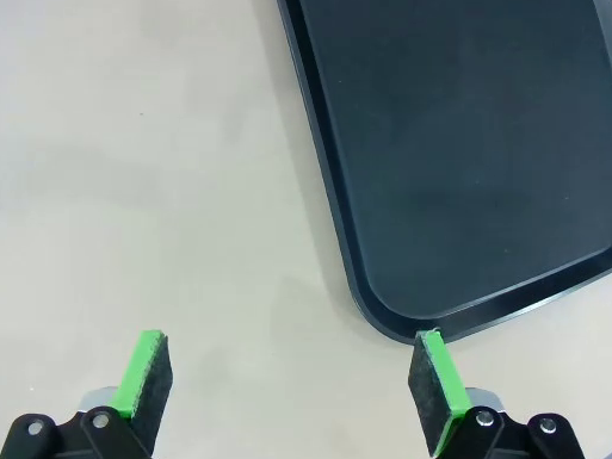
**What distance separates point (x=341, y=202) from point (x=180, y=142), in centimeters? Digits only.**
9.9

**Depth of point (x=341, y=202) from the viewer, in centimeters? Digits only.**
24.7

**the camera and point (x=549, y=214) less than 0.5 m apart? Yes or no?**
Yes.

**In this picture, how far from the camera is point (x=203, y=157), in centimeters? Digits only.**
24.0

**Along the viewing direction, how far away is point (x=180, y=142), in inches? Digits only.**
9.3

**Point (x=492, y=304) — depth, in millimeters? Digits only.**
274

